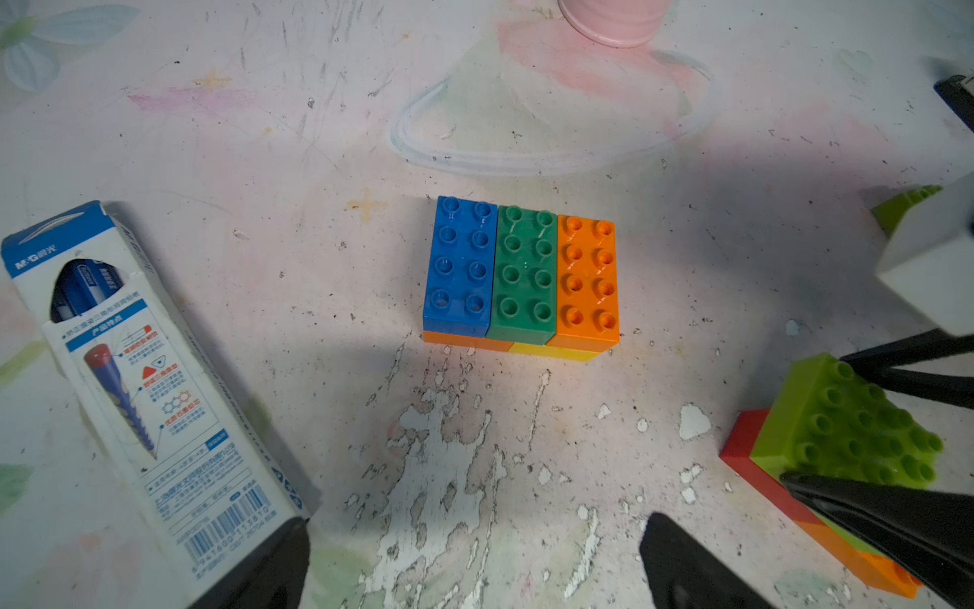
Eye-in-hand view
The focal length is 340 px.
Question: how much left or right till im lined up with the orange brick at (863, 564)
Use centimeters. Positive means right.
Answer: 20.1

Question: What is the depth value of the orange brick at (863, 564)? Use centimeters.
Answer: 17.5

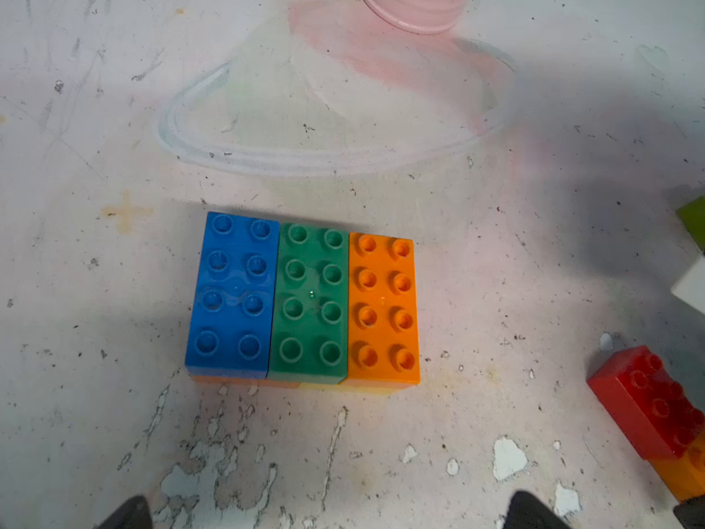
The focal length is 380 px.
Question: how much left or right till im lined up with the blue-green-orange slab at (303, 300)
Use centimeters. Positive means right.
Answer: -1.1

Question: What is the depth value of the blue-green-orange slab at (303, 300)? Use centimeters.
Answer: 16.4

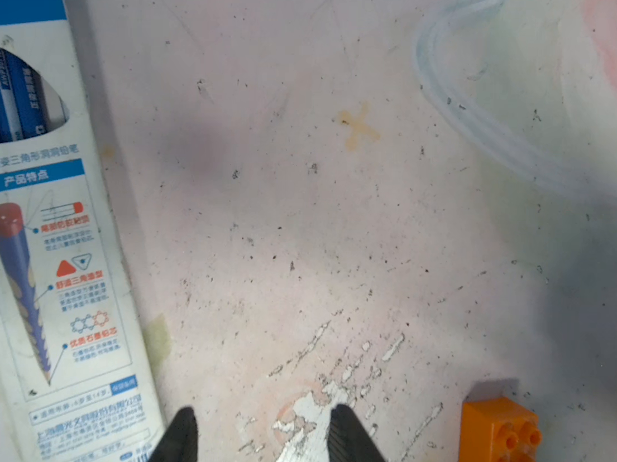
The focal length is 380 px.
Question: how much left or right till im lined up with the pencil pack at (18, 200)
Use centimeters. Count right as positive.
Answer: -8.2

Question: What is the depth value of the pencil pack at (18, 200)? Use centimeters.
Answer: 12.6

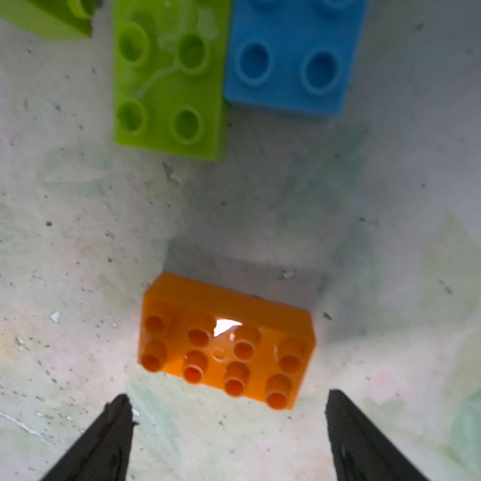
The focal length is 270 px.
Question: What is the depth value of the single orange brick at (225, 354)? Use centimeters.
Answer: 10.0

